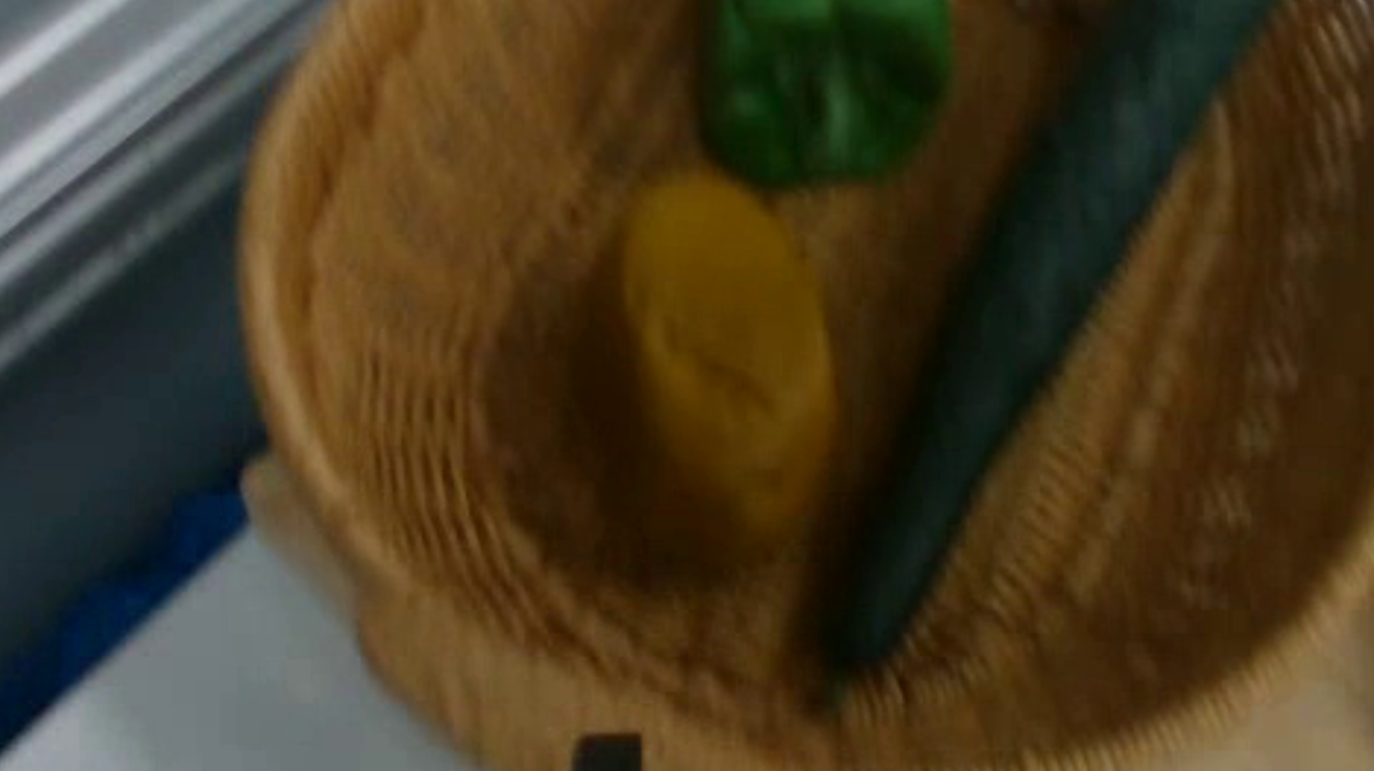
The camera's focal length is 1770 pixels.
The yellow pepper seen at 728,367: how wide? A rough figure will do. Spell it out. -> Forty-four millimetres
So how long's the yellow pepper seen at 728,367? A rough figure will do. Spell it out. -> Ninety-four millimetres
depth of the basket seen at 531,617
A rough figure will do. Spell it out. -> Four hundred seventeen millimetres
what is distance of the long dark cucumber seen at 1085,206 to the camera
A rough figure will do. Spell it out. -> Four hundred eighteen millimetres
